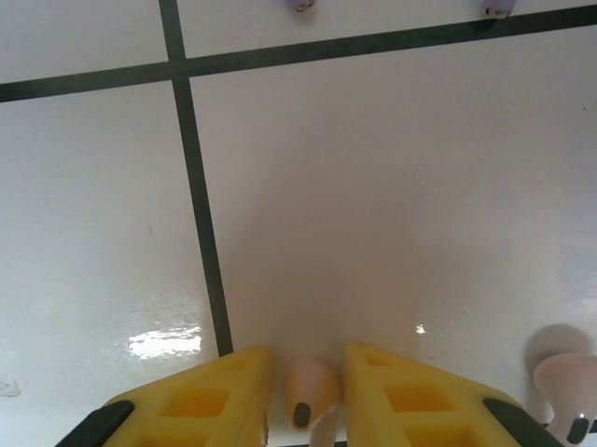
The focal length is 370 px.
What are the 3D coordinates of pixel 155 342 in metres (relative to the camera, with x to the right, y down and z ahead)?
(-0.037, 0.029, 0.094)

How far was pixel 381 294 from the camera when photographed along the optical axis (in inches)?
3.55

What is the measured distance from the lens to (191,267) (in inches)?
3.54

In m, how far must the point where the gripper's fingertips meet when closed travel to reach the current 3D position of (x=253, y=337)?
0.015

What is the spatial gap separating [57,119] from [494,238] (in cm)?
10.5

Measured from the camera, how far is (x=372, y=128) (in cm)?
8.3

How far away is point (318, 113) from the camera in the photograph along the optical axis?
3.24 inches

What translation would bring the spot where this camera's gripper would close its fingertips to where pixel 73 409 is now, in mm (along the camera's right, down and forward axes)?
(-63, 15, 5)

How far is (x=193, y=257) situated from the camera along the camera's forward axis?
0.293 ft

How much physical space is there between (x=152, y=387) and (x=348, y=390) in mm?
42

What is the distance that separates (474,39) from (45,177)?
10.2 centimetres

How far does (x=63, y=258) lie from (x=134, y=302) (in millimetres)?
20

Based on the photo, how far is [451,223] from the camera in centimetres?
8.6

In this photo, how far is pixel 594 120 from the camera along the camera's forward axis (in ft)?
0.266

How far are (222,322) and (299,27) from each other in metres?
0.071

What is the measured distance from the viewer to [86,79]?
8.2 cm

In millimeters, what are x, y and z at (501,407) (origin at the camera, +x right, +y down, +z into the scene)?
(33, 30, 60)

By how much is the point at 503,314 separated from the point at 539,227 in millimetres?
23

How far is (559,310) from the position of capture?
90 millimetres

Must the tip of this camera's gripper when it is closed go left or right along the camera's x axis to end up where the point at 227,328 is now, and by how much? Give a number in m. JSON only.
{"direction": "left", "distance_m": 0.020}

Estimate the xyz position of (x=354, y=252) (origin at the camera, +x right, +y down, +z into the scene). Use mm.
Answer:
(14, 6, 88)
